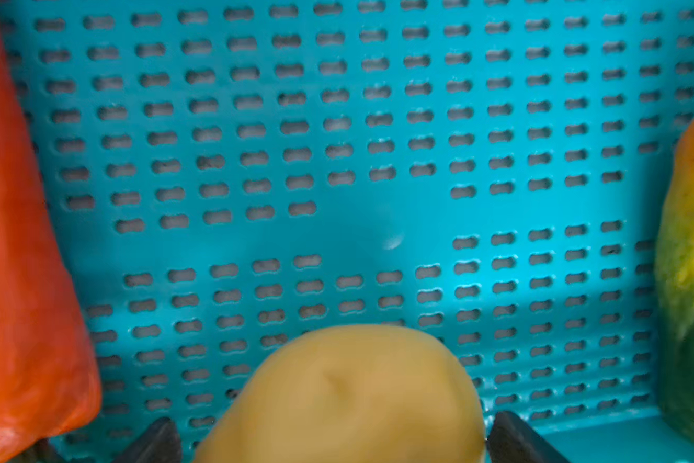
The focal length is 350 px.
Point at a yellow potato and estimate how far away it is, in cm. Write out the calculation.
Pixel: (344, 445)
Endpoints: (212, 429), (484, 429)
Span in the image = 484 - 212 = 272 px
True span ~ 7.3 cm
Distance = focal length * true span / span in the image = 350 * 7.3 / 272 = 9.4 cm
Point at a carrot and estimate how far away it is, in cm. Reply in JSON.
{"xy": [10, 371], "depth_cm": 9.5}
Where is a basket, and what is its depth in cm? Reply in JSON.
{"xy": [358, 114], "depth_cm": 12.6}
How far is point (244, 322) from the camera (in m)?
0.131
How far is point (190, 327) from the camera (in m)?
0.132
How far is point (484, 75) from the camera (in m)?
0.128
